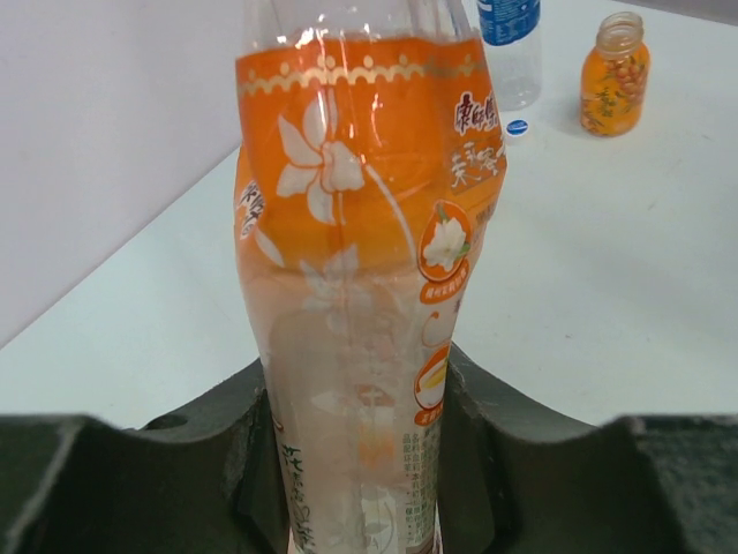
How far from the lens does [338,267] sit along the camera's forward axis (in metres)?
0.075

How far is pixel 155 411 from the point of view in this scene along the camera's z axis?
520 millimetres

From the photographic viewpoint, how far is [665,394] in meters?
0.366

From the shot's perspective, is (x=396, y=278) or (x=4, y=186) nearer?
(x=396, y=278)

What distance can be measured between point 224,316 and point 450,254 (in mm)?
519

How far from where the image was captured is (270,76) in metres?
0.069

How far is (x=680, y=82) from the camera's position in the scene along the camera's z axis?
510 mm

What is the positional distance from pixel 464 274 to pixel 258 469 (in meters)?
0.052

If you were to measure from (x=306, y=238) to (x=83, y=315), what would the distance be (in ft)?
2.297

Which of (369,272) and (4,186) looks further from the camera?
(4,186)

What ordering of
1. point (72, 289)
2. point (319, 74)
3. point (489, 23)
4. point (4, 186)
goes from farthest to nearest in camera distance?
1. point (72, 289)
2. point (4, 186)
3. point (489, 23)
4. point (319, 74)

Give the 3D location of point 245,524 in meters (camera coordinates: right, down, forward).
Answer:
(-0.021, 0.041, 0.075)

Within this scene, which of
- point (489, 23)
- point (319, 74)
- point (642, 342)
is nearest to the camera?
point (319, 74)

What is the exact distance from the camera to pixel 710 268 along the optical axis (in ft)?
1.319

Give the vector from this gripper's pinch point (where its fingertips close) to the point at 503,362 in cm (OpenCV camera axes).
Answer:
(12.3, 5.9, 27.0)

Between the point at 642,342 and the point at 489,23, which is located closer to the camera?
the point at 642,342

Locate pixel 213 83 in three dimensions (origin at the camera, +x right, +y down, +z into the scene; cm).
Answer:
(-23.1, -28.6, 65.1)

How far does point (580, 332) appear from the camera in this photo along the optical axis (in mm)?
410

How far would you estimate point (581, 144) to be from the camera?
511 millimetres

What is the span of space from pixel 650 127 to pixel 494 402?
53.3 centimetres

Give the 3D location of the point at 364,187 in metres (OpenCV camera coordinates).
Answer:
(-0.001, -0.015, 0.071)

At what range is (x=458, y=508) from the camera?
0.095 metres

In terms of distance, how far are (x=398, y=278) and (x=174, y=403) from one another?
518 mm

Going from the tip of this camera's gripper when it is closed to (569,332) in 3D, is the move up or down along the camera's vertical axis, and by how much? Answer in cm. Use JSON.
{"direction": "down", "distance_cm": 3.1}

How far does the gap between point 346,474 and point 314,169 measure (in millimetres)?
63

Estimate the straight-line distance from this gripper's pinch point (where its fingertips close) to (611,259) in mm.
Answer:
372

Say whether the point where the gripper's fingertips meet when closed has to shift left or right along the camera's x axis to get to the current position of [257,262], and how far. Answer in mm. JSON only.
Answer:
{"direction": "left", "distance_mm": 18}
